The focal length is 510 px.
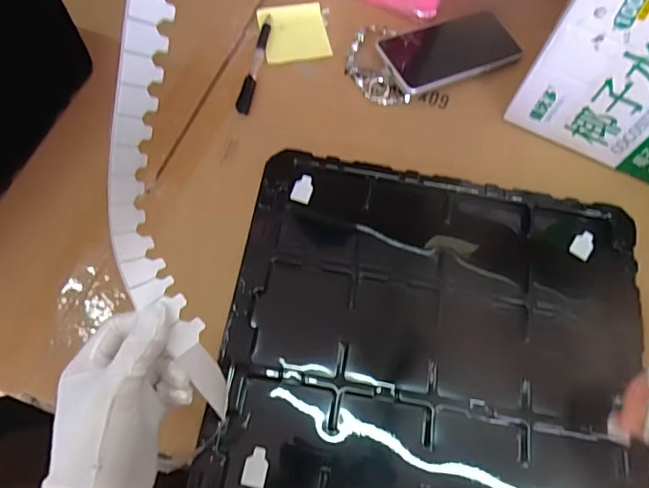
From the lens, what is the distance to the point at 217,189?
0.502 metres

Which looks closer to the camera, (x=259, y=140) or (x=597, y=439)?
(x=597, y=439)

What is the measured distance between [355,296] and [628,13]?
321 millimetres

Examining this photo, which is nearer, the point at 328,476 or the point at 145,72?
the point at 145,72

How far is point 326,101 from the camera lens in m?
0.554

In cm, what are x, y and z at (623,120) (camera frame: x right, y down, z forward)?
(28.8, -11.9, 48.6)

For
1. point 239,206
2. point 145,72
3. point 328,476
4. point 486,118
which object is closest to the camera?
point 145,72

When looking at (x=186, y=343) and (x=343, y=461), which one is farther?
(x=343, y=461)

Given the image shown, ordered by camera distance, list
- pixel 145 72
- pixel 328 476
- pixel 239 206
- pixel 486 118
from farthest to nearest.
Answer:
pixel 486 118
pixel 239 206
pixel 328 476
pixel 145 72

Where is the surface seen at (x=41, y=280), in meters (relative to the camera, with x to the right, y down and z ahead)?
(-0.271, 0.035, 0.490)

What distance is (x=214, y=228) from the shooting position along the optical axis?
1.590 ft

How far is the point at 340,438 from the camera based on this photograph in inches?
16.74

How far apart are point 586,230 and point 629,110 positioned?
0.119 meters

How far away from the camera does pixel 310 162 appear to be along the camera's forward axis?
513 mm

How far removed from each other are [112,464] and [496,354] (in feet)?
1.060

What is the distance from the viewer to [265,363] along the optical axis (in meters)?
0.446

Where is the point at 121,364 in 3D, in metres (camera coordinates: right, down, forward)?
(-0.122, 0.072, 0.307)

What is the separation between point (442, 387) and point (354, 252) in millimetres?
145

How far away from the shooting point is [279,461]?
0.419 m

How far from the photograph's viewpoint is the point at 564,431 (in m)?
0.431

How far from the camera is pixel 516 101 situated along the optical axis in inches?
20.60

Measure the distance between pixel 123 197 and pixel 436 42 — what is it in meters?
0.583

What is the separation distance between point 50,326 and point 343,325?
0.896ft
